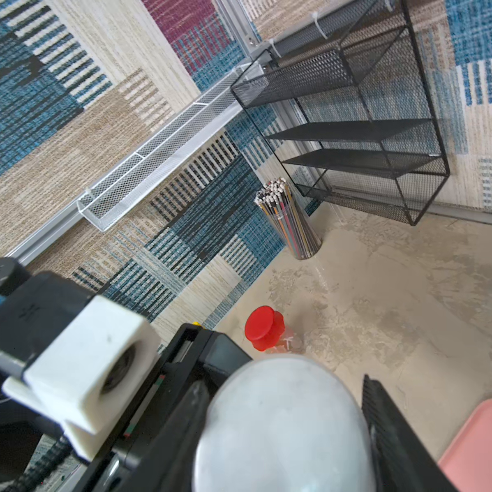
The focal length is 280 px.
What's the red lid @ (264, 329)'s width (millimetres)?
70 mm
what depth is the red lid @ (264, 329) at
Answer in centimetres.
48 cm
